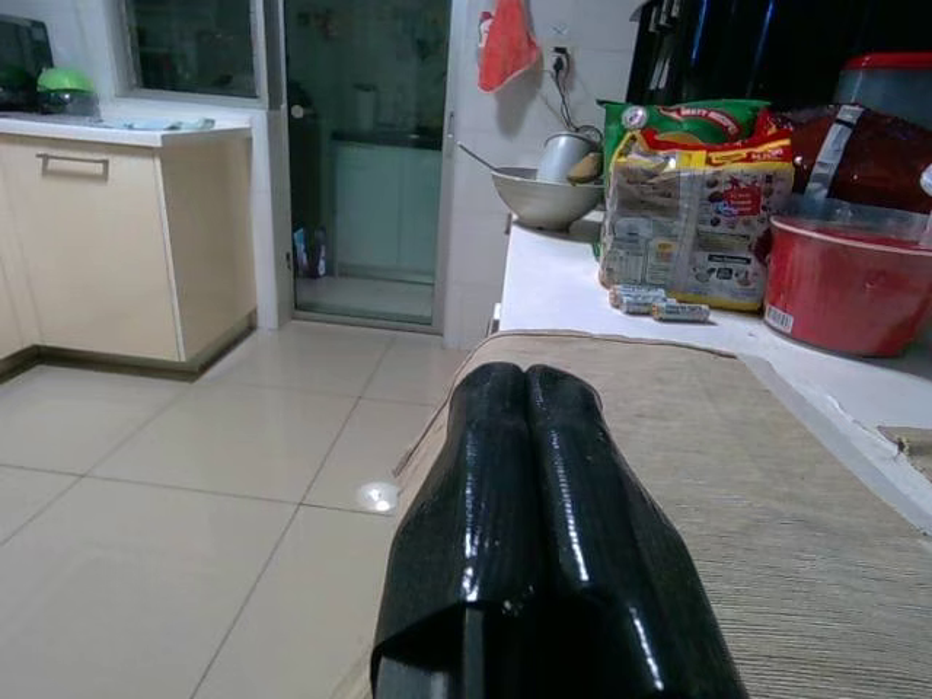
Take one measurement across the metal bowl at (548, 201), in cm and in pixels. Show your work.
Real span ≈ 12.1 cm
Edges: (497, 190), (588, 211)
Apparent span = √((588 - 497)² + (211 - 190)²) = 93 px
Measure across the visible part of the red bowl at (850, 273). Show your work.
Real span ≈ 8.8 cm
Edges: (836, 349), (858, 231)
Apparent span = √((858 - 836)² + (349 - 231)²) = 120 px
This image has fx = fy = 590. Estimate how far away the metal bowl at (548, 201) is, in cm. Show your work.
Distance from the camera = focal length · real span / apparent span = 590 · 12.1 / 93 = 76.8 cm
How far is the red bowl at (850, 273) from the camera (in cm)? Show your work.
Distance from the camera = focal length · real span / apparent span = 590 · 8.8 / 120 = 43.3 cm
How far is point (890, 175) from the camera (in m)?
0.490
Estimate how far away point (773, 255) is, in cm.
46.8
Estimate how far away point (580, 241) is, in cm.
73.3
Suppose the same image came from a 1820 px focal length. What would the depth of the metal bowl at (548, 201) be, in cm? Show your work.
Distance from the camera = focal length · real span / apparent span = 1820 · 12.1 / 93 = 236.8 cm
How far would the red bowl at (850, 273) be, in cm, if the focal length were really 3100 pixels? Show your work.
Distance from the camera = focal length · real span / apparent span = 3100 · 8.8 / 120 = 227.3 cm
